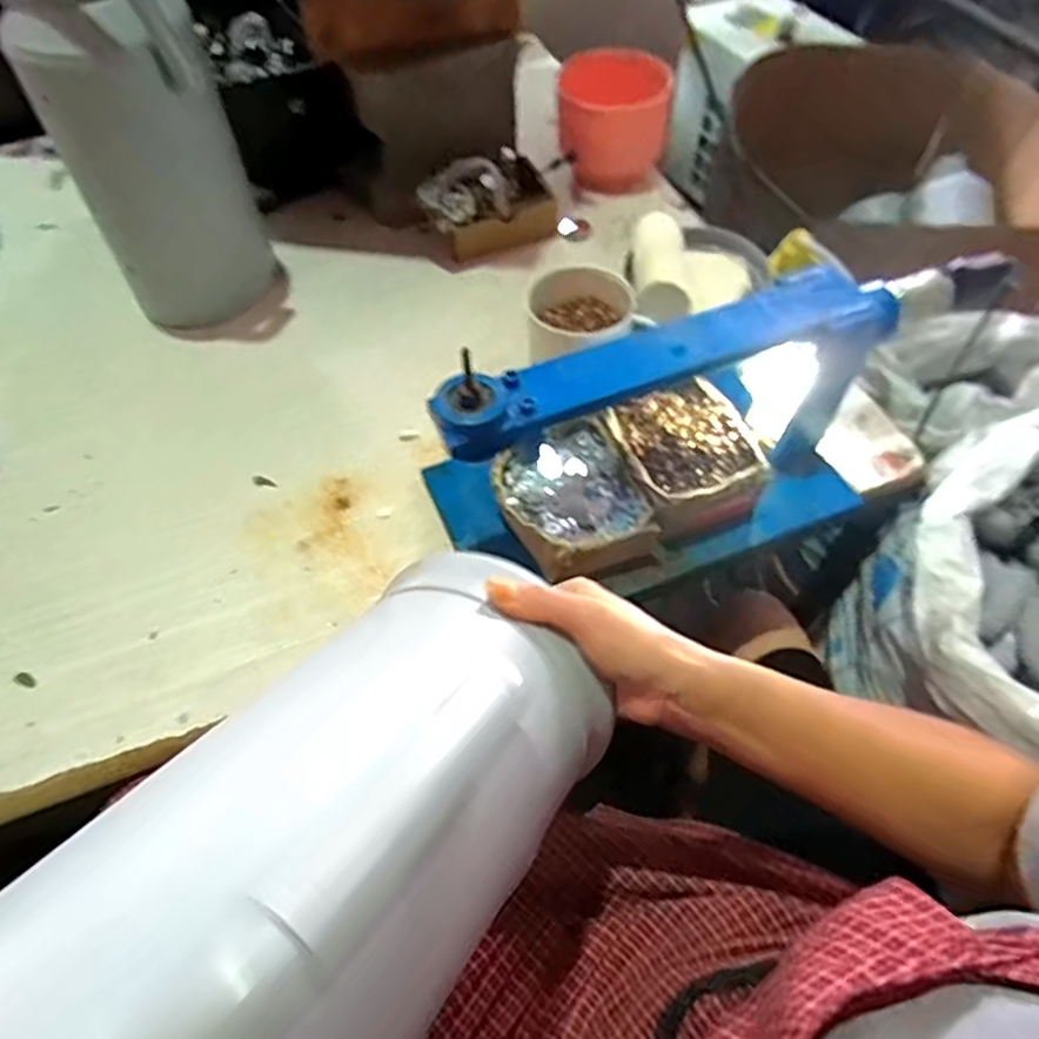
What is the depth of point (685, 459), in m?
0.62
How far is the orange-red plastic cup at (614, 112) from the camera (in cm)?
95.3
